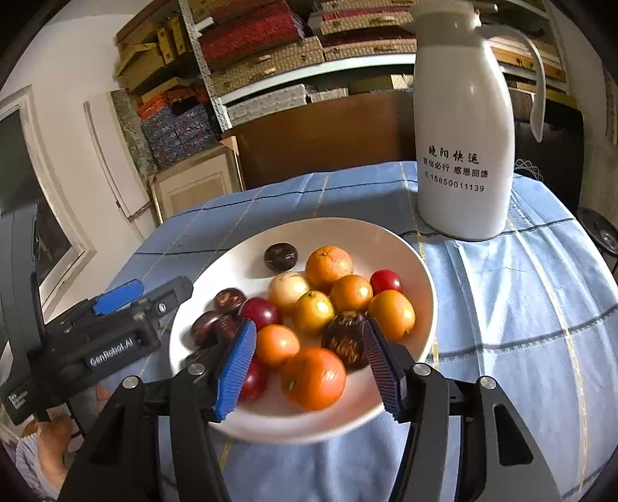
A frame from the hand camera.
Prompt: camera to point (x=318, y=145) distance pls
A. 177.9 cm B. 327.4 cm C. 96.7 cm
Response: C. 96.7 cm

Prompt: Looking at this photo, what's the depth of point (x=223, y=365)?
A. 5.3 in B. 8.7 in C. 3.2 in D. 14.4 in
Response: C. 3.2 in

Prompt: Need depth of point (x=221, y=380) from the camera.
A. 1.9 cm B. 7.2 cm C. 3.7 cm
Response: B. 7.2 cm

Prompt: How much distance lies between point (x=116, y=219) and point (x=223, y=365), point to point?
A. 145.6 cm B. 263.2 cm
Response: A. 145.6 cm

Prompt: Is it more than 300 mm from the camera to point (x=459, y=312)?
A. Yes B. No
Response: B. No

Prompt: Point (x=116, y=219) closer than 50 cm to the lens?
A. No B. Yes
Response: A. No

